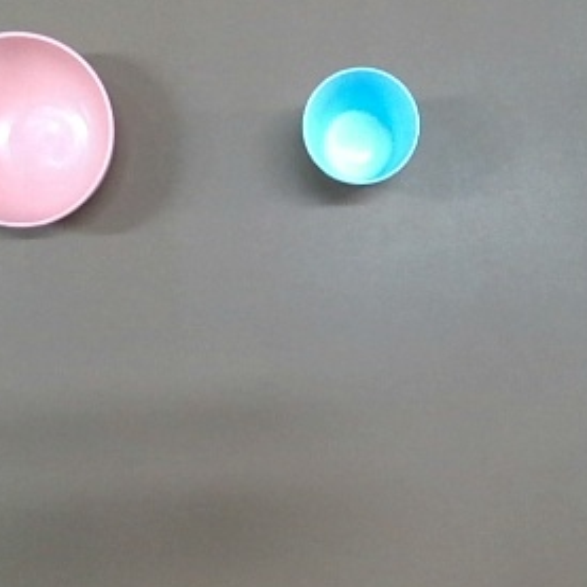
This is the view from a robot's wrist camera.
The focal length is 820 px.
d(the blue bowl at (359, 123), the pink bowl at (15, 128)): 0.25m.
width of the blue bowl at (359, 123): 0.08m.
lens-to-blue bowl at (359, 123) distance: 0.61m.
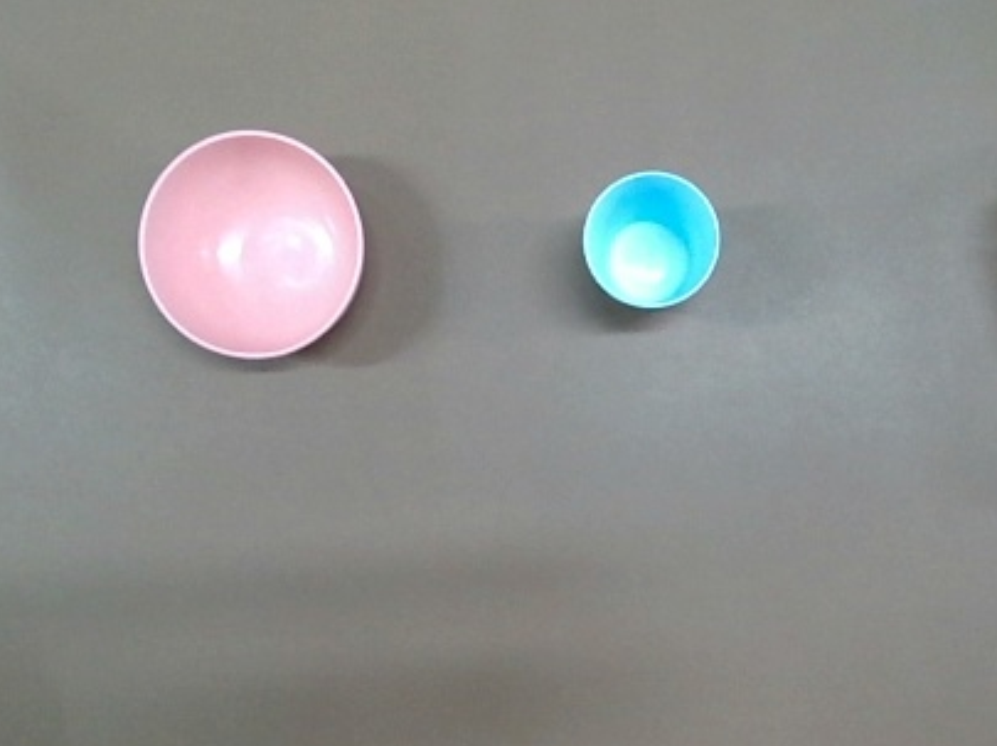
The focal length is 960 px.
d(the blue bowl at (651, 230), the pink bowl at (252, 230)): 0.25m.
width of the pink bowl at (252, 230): 0.13m.
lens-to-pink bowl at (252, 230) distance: 0.60m.
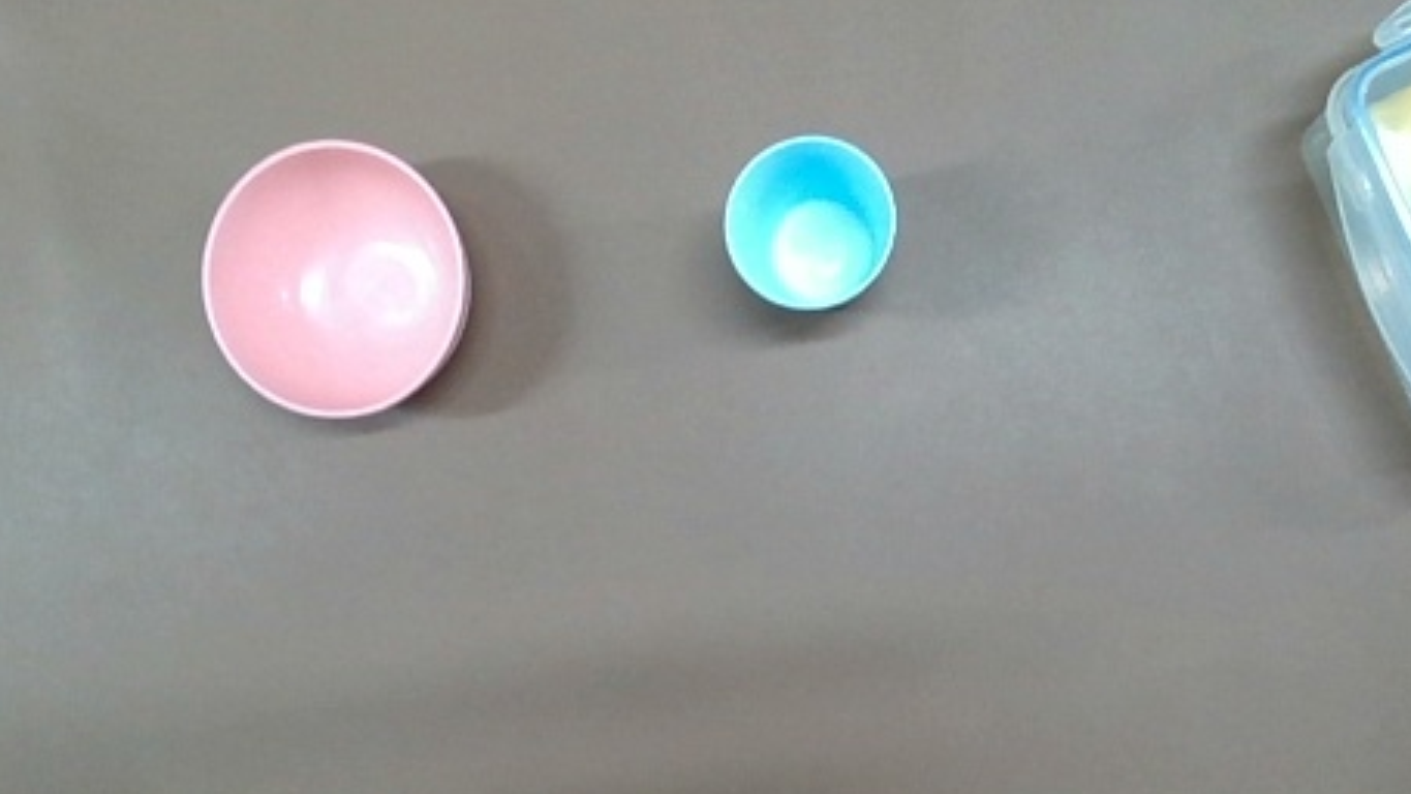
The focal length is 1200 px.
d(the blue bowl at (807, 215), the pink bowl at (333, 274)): 0.25m.
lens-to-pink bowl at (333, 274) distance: 0.62m.
